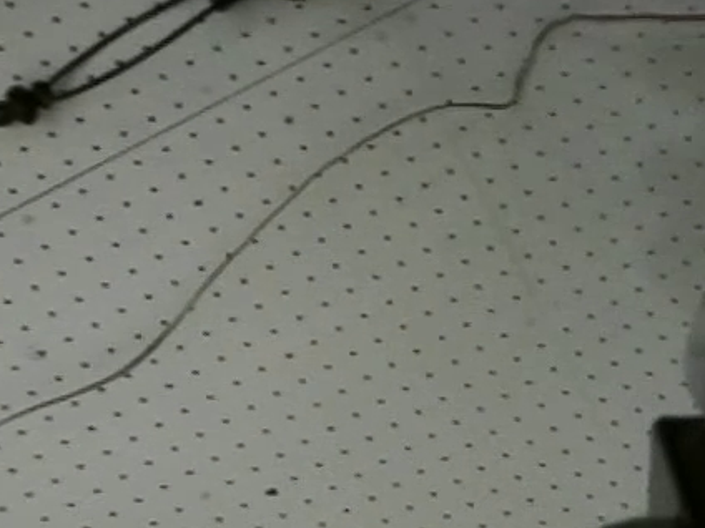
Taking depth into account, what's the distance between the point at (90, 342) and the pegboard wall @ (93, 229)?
roughly 7.8 centimeters

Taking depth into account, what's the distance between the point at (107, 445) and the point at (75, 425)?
roughly 2.6 centimeters

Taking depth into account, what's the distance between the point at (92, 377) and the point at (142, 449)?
roughly 6.4 centimeters

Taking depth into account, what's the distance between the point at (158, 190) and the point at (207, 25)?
roughly 11.6 centimeters

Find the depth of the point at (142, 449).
roughly 89.0 centimeters

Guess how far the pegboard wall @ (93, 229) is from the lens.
roughly 85.8 centimeters

